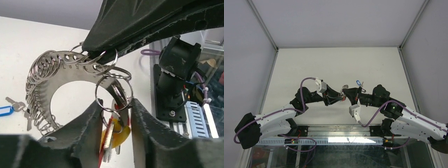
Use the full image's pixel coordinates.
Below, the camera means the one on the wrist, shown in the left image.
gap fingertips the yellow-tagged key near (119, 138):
2.6 cm
